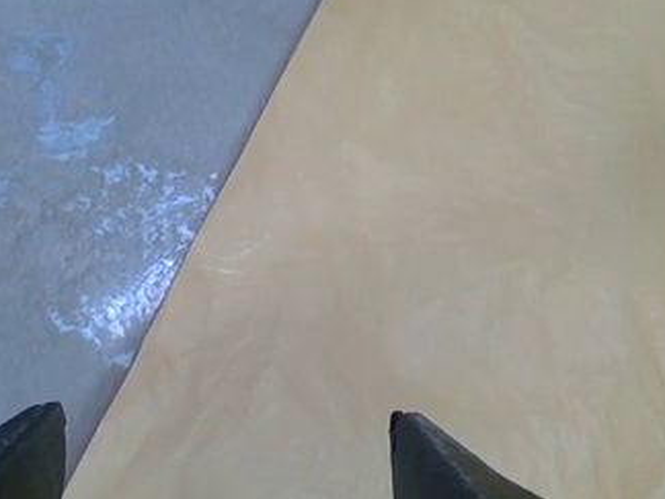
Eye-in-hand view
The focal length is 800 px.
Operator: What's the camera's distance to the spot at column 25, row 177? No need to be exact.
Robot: 32 centimeters
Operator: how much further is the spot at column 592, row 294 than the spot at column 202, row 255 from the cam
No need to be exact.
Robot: 6 centimeters
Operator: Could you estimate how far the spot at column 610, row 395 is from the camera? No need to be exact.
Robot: 38 centimeters
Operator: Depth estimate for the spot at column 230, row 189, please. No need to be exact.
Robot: 34 centimeters
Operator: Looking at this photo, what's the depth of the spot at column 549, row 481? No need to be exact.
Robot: 36 centimeters
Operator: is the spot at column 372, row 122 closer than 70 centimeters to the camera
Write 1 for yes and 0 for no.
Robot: 1
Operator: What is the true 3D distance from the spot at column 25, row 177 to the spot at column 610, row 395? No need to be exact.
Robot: 28 centimeters
